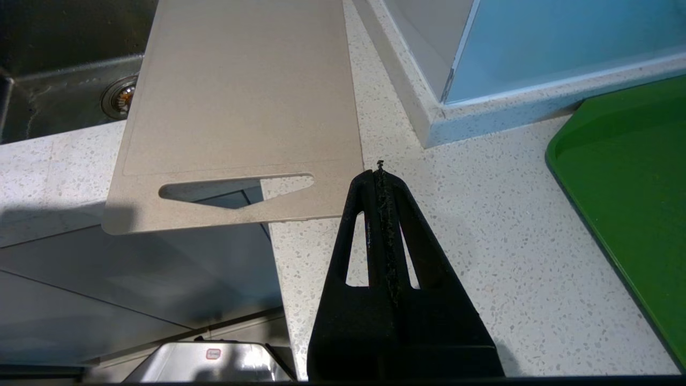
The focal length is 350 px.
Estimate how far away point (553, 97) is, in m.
0.332
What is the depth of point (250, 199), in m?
0.356
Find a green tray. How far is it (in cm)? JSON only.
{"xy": [626, 199], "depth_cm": 32.7}
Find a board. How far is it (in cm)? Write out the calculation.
Location: (240, 107)
Edge pixels: (128, 118), (355, 100)
Apparent size = √((355 - 128)² + (118 - 100)²) = 228 px
Real size ≈ 24.5 cm
Distance = focal length × real size / apparent size = 350 × 24.5 / 228 = 37.6 cm
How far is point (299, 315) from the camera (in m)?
0.283
